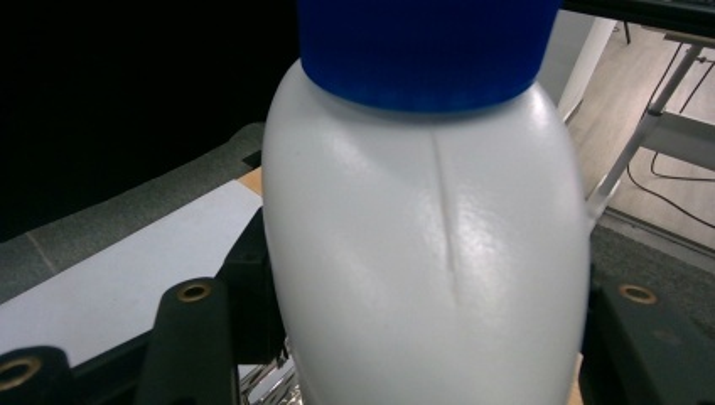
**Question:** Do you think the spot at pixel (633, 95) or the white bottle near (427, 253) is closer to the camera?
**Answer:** The white bottle near (427, 253)

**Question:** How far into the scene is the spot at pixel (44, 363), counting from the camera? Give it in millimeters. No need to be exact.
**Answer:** About 60 millimetres

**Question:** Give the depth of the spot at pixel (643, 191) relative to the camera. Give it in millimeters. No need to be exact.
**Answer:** About 1491 millimetres

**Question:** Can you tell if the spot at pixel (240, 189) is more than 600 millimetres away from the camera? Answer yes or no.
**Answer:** No

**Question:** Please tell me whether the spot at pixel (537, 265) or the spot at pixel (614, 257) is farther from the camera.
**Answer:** The spot at pixel (614, 257)

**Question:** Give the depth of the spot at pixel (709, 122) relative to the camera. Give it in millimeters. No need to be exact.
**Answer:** About 1171 millimetres

